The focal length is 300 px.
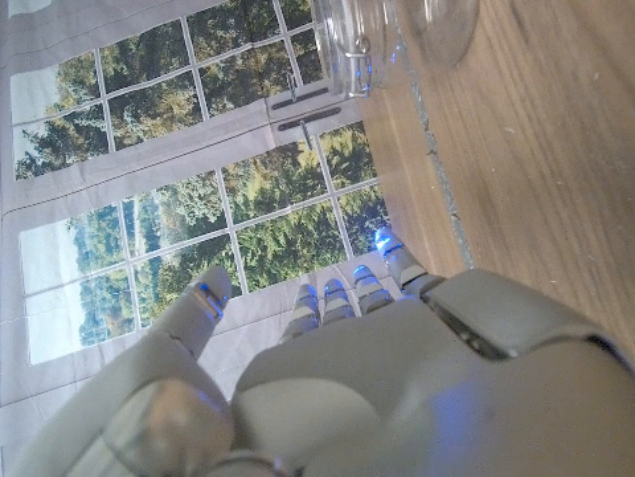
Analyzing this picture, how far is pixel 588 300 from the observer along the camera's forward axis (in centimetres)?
13.9

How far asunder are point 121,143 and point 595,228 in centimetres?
72.7

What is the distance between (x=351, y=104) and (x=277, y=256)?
1.009ft

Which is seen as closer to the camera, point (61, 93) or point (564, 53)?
point (564, 53)

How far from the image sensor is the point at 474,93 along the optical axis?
7.61 inches

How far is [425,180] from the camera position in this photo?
1.025 feet

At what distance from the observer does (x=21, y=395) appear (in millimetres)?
523

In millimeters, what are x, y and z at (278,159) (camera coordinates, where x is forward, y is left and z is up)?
(575, 74, 139)

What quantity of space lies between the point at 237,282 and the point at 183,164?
24.2 cm

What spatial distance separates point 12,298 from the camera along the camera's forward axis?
0.562m

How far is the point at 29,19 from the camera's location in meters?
0.695

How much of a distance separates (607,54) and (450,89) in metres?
0.120

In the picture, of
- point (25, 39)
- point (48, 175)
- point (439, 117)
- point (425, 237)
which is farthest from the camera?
point (25, 39)

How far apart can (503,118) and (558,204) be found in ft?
0.184

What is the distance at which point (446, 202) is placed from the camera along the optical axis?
274 mm

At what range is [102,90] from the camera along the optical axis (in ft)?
2.097

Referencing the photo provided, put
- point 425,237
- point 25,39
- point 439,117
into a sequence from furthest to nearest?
point 25,39 → point 425,237 → point 439,117

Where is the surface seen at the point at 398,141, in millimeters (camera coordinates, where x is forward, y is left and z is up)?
(371, -103, 112)

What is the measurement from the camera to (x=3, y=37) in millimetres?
690

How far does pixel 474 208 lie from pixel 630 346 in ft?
0.402

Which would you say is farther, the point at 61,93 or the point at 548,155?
the point at 61,93

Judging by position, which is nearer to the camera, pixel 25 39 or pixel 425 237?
pixel 425 237

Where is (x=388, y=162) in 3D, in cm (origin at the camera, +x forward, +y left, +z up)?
(45.0, -10.9, 10.6)
